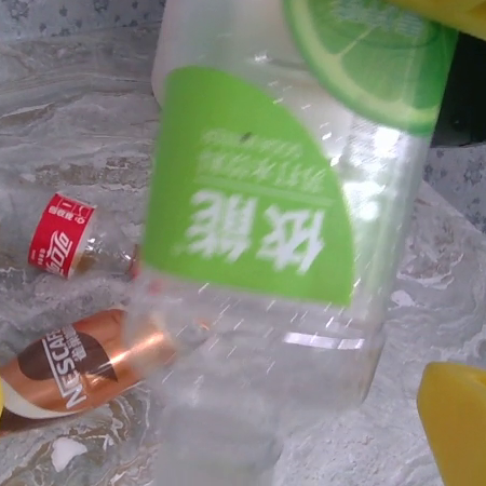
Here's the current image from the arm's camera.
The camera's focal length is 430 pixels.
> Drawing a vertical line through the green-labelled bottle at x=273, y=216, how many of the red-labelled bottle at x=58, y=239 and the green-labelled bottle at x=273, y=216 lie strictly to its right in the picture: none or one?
none
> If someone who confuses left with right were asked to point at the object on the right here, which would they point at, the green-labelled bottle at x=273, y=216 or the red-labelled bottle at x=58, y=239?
the red-labelled bottle
